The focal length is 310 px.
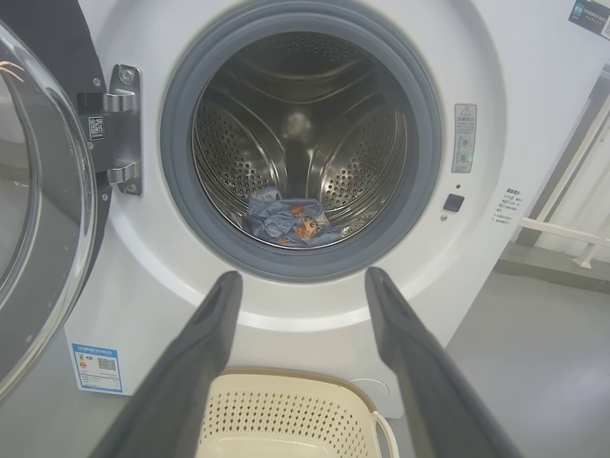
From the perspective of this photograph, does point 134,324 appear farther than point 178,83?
Yes

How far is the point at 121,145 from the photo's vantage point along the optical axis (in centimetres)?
34.4

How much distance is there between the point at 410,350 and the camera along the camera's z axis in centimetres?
7.0

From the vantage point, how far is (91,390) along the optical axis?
511 millimetres

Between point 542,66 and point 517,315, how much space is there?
107.0 centimetres

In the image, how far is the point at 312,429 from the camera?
0.524 meters

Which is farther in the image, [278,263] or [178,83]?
[278,263]

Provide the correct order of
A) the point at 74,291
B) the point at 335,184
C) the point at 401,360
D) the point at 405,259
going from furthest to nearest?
the point at 335,184 → the point at 405,259 → the point at 74,291 → the point at 401,360

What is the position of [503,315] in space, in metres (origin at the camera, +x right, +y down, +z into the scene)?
(0.726, 0.317, 1.075)

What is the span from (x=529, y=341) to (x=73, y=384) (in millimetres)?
1235

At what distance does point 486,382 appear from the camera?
75.4 centimetres

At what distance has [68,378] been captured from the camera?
539mm

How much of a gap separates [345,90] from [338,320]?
1.569ft

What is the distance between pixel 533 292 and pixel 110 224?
157.6 cm

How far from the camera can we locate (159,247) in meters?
0.413

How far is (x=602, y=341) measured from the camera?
105.7cm

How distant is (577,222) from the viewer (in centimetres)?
149.1

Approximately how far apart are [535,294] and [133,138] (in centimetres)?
157.6

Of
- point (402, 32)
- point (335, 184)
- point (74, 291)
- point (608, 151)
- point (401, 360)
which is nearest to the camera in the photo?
point (401, 360)

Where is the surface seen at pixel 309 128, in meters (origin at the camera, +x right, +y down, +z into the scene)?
(0.013, -0.222, 0.699)

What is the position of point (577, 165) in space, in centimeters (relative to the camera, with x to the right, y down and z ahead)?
(129.0, -30.1, 139.0)

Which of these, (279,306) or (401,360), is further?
(279,306)
